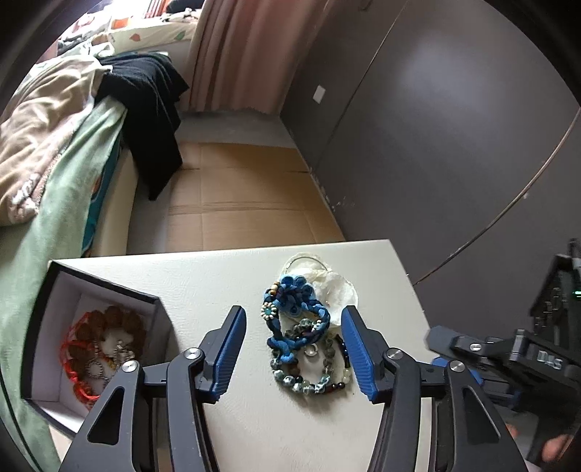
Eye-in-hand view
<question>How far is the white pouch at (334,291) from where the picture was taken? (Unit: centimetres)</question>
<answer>Approximately 21.7 cm.</answer>
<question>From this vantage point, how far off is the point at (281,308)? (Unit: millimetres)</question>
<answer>Approximately 194 mm.</answer>
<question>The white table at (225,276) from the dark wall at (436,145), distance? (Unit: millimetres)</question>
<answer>Approximately 648 mm.</answer>
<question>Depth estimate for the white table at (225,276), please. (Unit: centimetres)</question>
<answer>Approximately 20.0 cm.</answer>
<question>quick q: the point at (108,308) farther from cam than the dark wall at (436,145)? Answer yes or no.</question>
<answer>No.</answer>
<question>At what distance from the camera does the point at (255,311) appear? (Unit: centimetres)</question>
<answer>Approximately 19.2 cm.</answer>
